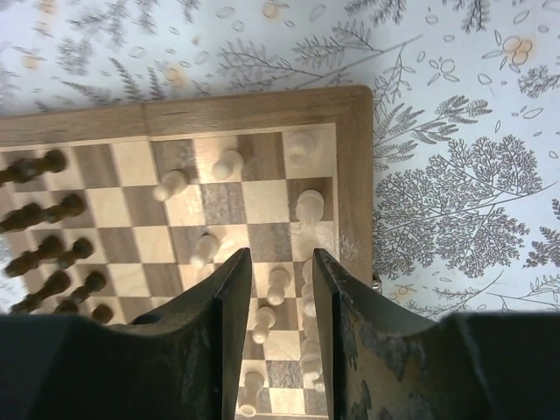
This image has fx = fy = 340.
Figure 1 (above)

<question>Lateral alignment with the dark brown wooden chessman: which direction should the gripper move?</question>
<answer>left</answer>
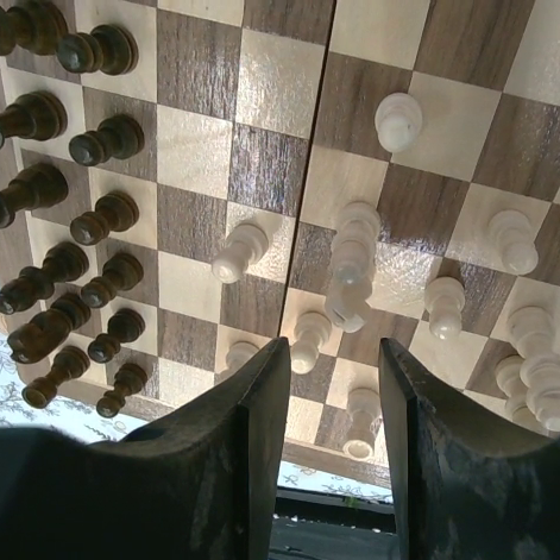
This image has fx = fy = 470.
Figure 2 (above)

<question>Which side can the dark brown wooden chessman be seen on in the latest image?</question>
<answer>left</answer>
